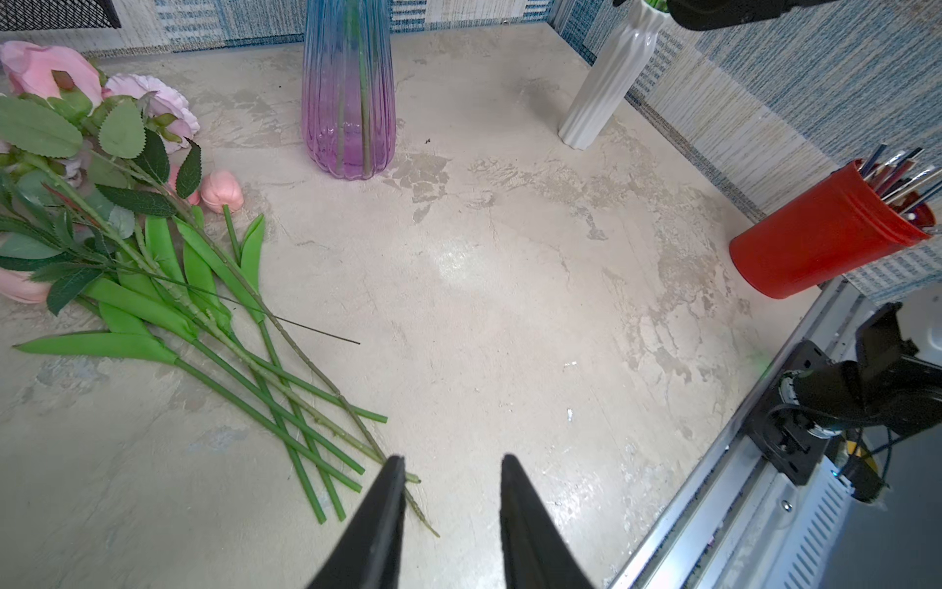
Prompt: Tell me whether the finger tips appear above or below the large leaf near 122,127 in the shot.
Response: In the shot, the finger tips are below the large leaf near 122,127.

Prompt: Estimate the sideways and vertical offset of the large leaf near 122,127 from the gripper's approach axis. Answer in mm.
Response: Go 277 mm to the left and 74 mm up.

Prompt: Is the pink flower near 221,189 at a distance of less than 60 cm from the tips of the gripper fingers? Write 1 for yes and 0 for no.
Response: 1

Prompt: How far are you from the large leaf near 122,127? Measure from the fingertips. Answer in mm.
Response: Distance is 373 mm.

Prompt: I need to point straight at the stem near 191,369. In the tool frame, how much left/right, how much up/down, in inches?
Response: The sideways and vertical offset from the gripper's axis to the stem near 191,369 is 8 in to the left and 3 in down.

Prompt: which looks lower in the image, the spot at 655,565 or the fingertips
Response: In the image, the spot at 655,565 appears lower than the fingertips.

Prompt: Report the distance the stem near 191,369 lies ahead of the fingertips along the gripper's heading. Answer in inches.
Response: 6 in in the pointing direction.

